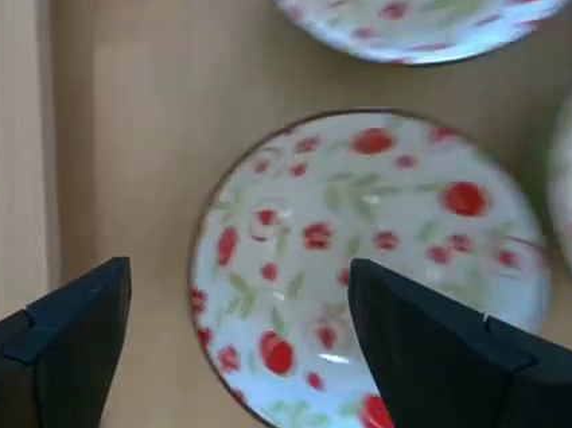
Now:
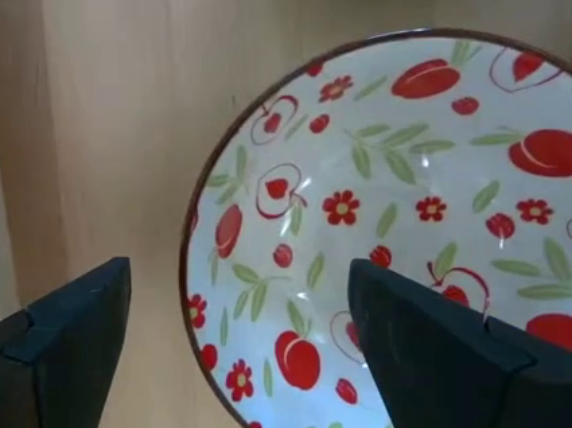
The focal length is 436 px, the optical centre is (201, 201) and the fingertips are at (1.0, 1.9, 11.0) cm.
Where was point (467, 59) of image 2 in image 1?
[399, 130]
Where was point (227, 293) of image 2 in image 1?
[223, 294]
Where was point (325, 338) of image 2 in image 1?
[299, 340]
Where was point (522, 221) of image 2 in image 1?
[453, 250]
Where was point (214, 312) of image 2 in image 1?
[213, 305]
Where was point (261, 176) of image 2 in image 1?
[254, 207]
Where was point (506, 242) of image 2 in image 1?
[443, 267]
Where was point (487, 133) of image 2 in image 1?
[420, 183]
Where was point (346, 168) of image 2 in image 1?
[320, 205]
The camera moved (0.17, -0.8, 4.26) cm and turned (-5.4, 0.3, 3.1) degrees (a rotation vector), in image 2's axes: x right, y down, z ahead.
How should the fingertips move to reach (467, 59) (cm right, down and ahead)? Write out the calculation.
In image 1: (399, 130)
Lens distortion: small
Without the rotation = (399, 130) rotated by (5.4, -0.3, -3.1) degrees = (395, 76)
Disparity in x = 395 - 467 = -72 px
Pixels from centre = 395 - 201 = 194 px
Depth = (focal length · move right - pixels from centre · move ahead) / disparity = (436 · 0.17 - 194 · 4.26) / (-72) = (74.12 - 826.44) / (-72) = -752.32 / (-72) = 10.4 cm
Right of the camera = (x - centre x) · depth / focal length = (467 - 201) · 10.4 / 436 = 6.3 cm
Down from the camera = (y - centre y) · depth / focal length = (59 - 201) · 10.4 / 436 = -3.4 cm
From the fingertips = (right, down, depth) - fingertips = (6.3, -3.4, 10.4) - (1.0, 1.9, 11.0) = (5.3, -5.3, -0.6) cm
Between the fingers? no
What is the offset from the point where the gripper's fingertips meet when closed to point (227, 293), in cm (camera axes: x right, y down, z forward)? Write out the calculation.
In image 1: (223, 294)
Lens distortion: small
Without the rotation = (223, 294) rotated by (5.4, -0.3, -3.1) degrees = (224, 251)
Disparity in y = 251 - 293 = -42 px
Pixels from centre = 251 - 201 = 50 px
Depth = (focal length · move down - pixels from centre · move ahead) / disparity = (436 · (-0.8) - 50 · 4.26) / (-42) = (-348.8 - 213) / (-42) = -561.8 / (-42) = 13.4 cm
Right of the camera = (x - centre x) · depth / focal length = (227 - 201) · 13.4 / 436 = 0.8 cm
Down from the camera = (y - centre y) · depth / focal length = (293 - 201) · 13.4 / 436 = 2.8 cm
From the fingertips = (right, down, depth) - fingertips = (0.8, 2.8, 13.4) - (1.0, 1.9, 11.0) = (-0.2, 0.9, 2.4) cm
Between the fingers? no
